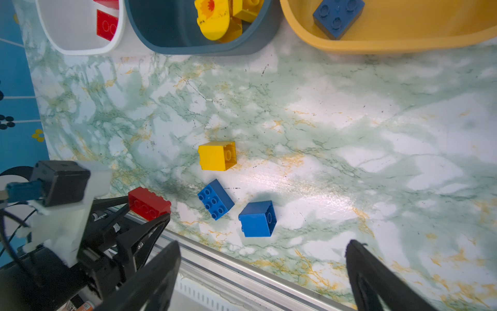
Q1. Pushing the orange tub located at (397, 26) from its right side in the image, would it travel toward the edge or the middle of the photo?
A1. the middle

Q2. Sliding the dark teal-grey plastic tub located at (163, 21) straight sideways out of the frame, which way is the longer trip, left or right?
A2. right

